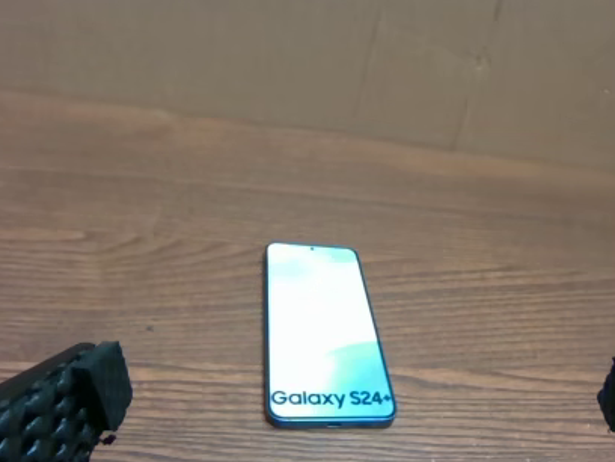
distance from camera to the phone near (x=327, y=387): 11 inches
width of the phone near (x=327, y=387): 3 inches
